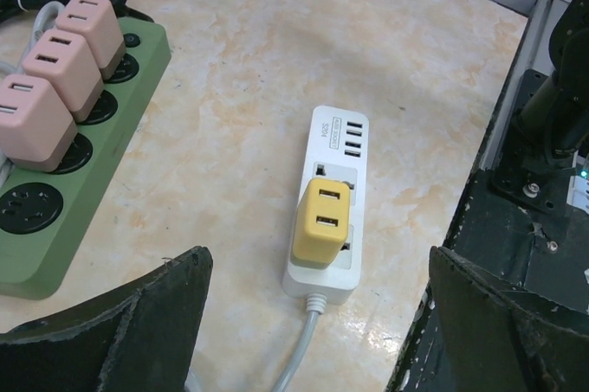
A cursor meant for the socket at (15, 264) was placed on the yellow plug at (321, 222) by mistake. Which direction, as seen in this photo, corrects it: left or right?
left
If the photo were rotated a quarter turn counterclockwise, would the socket at (15, 264) end up nearer the top or bottom?
bottom
